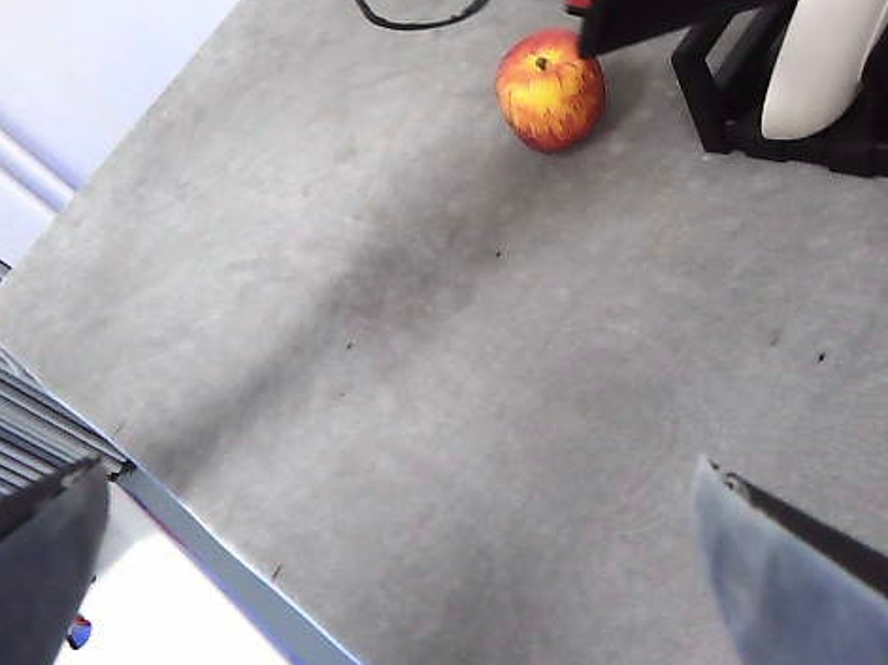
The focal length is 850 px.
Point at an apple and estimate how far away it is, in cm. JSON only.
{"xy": [551, 93], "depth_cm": 53.8}
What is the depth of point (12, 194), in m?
1.458
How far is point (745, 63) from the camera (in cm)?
49.6
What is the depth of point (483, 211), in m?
0.590
